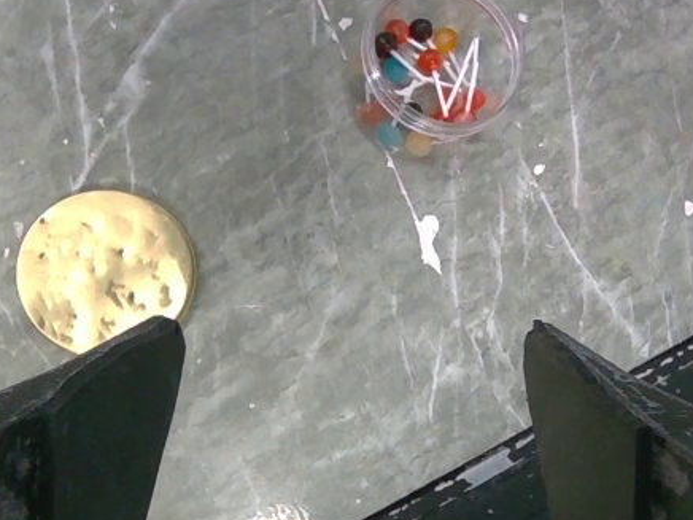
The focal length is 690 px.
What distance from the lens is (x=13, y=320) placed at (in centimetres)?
34.3

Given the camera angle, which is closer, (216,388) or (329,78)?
(216,388)

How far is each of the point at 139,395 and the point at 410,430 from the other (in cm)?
27.2

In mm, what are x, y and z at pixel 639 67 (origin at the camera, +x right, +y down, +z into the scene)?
(188, -123, 427)

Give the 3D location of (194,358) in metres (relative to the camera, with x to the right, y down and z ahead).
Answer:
(-0.078, 0.051, 0.358)

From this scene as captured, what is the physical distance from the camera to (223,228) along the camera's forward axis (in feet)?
1.20

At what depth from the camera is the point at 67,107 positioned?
357 mm

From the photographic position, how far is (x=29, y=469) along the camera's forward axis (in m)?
0.09

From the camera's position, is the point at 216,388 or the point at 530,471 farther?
the point at 530,471

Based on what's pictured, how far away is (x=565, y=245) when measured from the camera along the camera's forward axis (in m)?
0.41

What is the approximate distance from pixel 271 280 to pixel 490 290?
0.13 metres

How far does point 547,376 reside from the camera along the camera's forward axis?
0.418 ft

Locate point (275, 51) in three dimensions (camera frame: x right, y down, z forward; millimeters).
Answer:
(-39, -115, 381)

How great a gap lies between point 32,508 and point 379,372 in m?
0.30

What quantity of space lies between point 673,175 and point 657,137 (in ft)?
0.09

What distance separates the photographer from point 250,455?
360 millimetres

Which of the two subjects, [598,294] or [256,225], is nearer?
[256,225]

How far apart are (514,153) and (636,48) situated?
0.376ft

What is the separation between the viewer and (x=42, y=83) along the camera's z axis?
35.5cm

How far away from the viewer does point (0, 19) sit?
354 millimetres

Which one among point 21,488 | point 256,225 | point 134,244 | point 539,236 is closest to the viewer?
point 21,488

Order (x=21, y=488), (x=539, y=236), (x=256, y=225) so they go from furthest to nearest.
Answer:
(x=539, y=236), (x=256, y=225), (x=21, y=488)

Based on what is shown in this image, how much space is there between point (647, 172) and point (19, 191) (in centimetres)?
36.1
